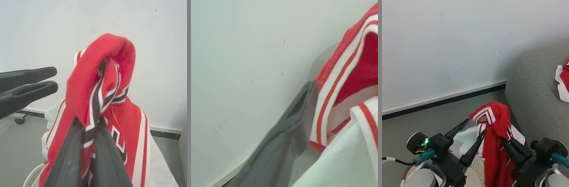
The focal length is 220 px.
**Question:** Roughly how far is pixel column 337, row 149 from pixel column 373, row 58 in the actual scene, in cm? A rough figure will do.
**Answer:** distance from pixel column 337, row 149 to pixel column 373, row 58 is roughly 6 cm

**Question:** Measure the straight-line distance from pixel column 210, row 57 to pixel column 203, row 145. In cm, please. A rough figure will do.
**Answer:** A straight line from pixel column 210, row 57 to pixel column 203, row 145 would be 21 cm long.

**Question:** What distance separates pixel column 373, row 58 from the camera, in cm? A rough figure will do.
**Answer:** The depth of pixel column 373, row 58 is 14 cm.

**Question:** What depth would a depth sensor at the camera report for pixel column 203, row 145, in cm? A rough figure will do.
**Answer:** The distance between the lens and pixel column 203, row 145 is 61 cm.

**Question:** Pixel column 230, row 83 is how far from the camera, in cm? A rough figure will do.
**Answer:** Pixel column 230, row 83 has a depth from the camera of 60 cm.

